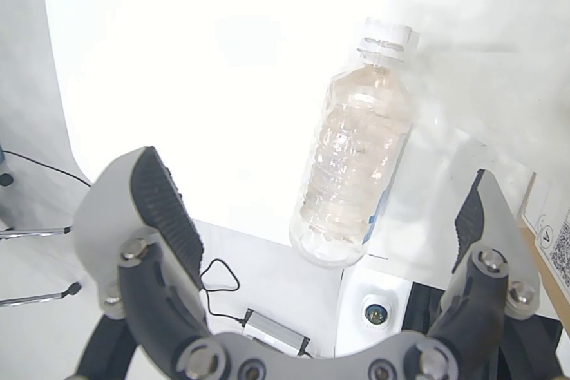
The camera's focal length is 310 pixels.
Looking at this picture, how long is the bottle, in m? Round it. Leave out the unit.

0.17

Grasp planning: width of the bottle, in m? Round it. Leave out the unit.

0.06

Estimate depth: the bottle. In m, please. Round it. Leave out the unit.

0.19

